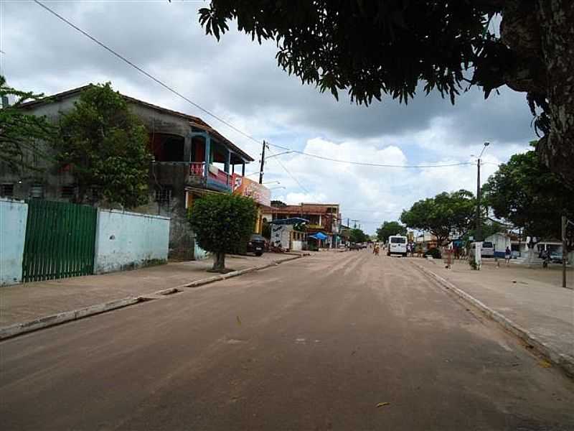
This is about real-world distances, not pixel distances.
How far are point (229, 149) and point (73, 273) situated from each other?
53.3ft

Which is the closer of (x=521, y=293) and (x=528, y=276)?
(x=521, y=293)

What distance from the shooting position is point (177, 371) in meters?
5.41

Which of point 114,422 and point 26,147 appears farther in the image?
point 26,147

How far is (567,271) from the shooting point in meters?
28.2

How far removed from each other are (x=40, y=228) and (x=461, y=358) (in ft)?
36.7

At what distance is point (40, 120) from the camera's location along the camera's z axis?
61.8 feet

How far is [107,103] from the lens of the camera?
21.6 meters

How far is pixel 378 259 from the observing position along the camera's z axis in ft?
133

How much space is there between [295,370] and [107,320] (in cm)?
482

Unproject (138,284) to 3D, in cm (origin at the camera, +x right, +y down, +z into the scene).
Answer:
(-429, 199, 1370)

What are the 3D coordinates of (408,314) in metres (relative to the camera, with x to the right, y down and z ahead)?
(2.58, 2.11, 10.03)

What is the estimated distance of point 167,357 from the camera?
19.8ft

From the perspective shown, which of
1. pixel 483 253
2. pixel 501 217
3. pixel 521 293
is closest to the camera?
pixel 521 293

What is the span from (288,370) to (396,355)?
67.4 inches

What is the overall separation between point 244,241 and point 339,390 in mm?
14456

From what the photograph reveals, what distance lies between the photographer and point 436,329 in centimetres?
854

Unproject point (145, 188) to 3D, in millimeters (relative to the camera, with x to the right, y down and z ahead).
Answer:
(-6629, -1259, 22109)

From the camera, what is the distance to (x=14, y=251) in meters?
11.8

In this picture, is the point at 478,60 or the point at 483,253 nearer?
the point at 478,60

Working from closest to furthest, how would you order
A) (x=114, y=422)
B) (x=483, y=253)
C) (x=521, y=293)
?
(x=114, y=422) < (x=521, y=293) < (x=483, y=253)

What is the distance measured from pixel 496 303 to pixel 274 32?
10078mm

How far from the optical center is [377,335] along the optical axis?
7.68m
